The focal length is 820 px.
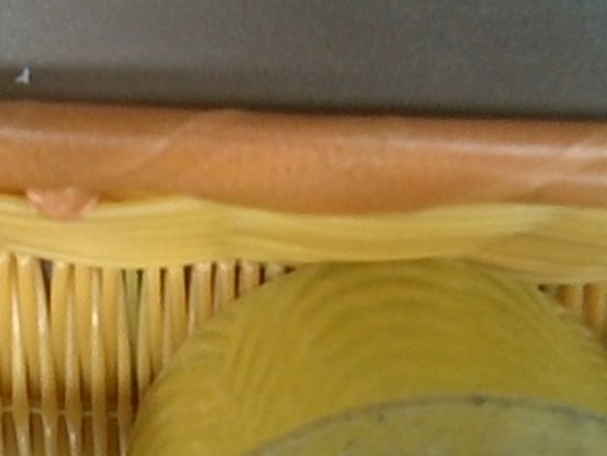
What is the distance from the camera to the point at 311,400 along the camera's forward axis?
117 millimetres

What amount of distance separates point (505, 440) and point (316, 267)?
0.05 metres

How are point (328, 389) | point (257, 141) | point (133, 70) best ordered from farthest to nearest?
point (133, 70) > point (328, 389) > point (257, 141)

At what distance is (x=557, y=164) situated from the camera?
10.0 cm

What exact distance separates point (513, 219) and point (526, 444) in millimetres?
31

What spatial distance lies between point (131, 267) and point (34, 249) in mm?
22

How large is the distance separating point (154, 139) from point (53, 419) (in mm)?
95

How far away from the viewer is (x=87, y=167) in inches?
3.79

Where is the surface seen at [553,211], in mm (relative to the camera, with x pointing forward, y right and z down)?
(108, 31, -2)

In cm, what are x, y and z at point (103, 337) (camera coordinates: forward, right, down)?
(16.4, -4.1, 2.3)

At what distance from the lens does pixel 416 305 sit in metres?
0.14

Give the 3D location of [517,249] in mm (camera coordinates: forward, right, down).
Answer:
(136, 34, 4)

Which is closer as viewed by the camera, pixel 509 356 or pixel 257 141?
pixel 257 141

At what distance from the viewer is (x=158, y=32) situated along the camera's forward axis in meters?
0.15

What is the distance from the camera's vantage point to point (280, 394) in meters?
0.12

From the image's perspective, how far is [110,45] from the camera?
153 mm

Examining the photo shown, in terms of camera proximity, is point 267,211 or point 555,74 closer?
point 267,211

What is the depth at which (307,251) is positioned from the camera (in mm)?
140

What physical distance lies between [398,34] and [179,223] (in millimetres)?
64

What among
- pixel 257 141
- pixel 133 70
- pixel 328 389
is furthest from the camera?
pixel 133 70

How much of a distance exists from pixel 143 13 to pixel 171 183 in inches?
2.54

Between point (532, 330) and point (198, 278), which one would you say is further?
point (198, 278)

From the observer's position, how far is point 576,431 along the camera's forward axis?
0.12 metres
